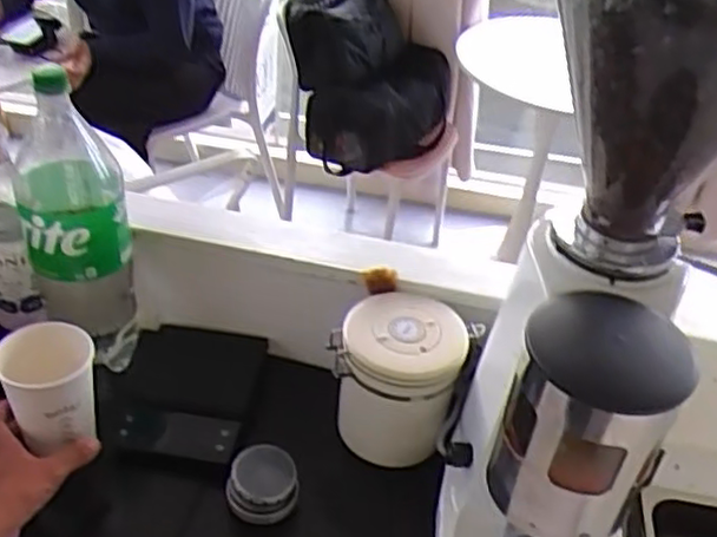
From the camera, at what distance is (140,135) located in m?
1.971

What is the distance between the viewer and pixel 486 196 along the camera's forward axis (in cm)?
243.0

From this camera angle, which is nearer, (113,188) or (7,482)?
(7,482)

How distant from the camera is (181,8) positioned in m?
1.990

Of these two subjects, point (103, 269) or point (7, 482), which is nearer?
point (7, 482)

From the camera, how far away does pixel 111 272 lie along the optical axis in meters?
0.807

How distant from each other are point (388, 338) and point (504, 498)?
0.206 metres

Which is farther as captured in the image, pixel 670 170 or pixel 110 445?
pixel 110 445

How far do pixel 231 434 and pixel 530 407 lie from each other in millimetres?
355

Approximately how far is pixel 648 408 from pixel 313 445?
472mm

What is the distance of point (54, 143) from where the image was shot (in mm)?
770

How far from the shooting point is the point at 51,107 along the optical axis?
0.737 metres

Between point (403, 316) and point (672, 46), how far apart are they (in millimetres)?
385

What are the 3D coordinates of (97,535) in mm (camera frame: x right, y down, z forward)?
(-270, 276, 825)

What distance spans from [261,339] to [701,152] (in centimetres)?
53.5

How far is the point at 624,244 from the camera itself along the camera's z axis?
625 mm

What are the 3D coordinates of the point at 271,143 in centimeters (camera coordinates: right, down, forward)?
(-25.1, -36.1, 235.3)

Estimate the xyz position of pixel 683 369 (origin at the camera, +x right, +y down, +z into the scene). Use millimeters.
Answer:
(227, 71, 554)

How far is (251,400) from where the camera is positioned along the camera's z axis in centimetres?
93.9

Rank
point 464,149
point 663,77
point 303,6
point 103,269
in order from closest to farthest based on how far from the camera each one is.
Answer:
point 663,77, point 103,269, point 303,6, point 464,149

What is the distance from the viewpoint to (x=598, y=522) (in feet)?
1.997

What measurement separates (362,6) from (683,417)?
4.115ft

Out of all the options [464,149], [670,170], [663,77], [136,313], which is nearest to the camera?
[663,77]
